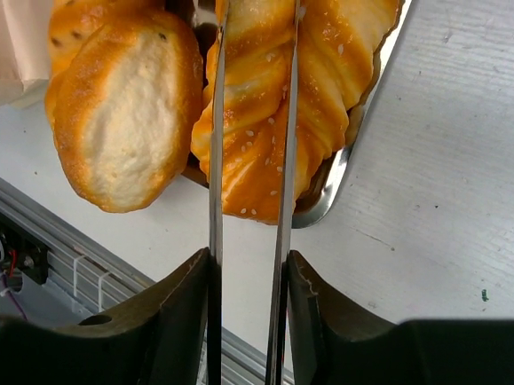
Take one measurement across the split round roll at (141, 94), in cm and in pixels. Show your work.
Real span ~ 14.1 cm
Edges: (72, 188), (191, 28)
Apparent span = sqrt((191 - 72)**2 + (188 - 28)**2) = 199 px
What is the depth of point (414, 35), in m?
0.198
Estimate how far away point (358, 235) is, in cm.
25.0
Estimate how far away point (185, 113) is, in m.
0.234
